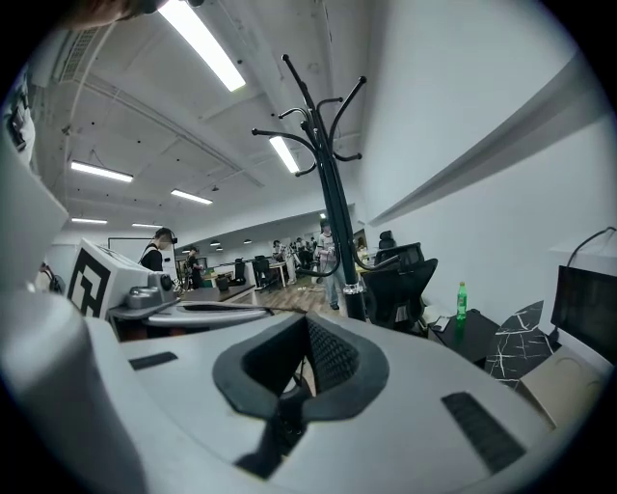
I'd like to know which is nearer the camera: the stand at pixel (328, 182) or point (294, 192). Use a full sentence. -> Between the stand at pixel (328, 182) and point (294, 192), the one closer to the camera is the stand at pixel (328, 182).
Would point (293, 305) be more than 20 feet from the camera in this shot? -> no
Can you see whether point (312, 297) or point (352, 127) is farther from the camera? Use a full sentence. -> From the camera's viewpoint, the farther of point (312, 297) and point (352, 127) is point (312, 297).
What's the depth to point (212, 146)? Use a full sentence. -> The camera depth at point (212, 146) is 7 feet.
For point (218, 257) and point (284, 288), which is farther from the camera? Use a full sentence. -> Measured from the camera, the farther of point (218, 257) and point (284, 288) is point (218, 257).
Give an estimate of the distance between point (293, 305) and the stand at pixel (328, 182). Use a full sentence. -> Measured in 3D, the distance from point (293, 305) to the stand at pixel (328, 182) is 9 feet.
